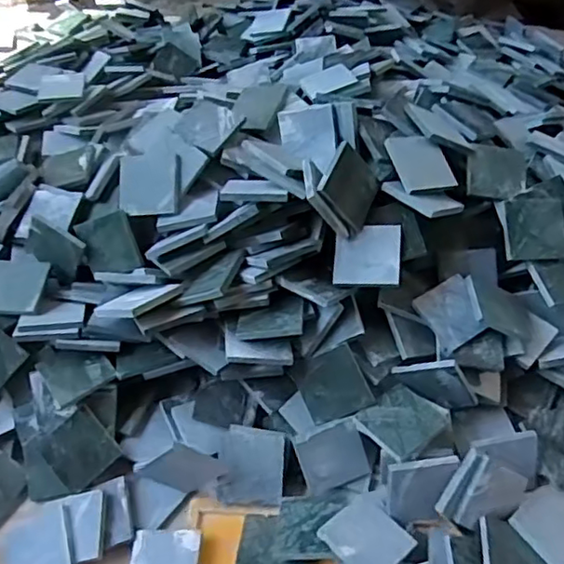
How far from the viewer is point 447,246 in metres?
0.490

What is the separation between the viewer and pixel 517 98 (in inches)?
25.83

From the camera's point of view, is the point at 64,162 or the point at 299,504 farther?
the point at 64,162

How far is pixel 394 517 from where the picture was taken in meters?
0.420

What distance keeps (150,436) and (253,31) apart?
1.861ft

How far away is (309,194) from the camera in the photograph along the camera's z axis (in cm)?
43.2

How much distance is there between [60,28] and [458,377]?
730 millimetres

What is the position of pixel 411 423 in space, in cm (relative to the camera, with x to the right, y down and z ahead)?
(9.3, 10.2, 42.9)

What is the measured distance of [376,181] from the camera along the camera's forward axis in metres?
0.474

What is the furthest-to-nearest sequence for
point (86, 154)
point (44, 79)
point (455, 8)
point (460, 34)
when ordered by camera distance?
point (455, 8)
point (460, 34)
point (44, 79)
point (86, 154)

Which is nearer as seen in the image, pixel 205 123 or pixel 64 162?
pixel 205 123

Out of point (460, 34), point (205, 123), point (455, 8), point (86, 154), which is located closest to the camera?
point (205, 123)

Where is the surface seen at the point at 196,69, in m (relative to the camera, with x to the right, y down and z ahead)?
(-0.112, -0.280, 0.789)

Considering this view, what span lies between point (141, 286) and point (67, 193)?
0.428ft

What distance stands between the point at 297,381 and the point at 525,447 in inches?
6.83

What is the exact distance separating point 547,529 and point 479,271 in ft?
0.637

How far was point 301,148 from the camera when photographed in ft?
1.650

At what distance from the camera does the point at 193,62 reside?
30.88 inches

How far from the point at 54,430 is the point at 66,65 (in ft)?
1.517

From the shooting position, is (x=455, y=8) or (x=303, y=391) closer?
(x=303, y=391)

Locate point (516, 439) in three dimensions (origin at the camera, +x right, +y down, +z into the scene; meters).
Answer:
(0.169, 0.114, 0.433)

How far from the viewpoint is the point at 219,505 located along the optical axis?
45.7 centimetres

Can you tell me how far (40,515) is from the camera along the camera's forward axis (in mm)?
455
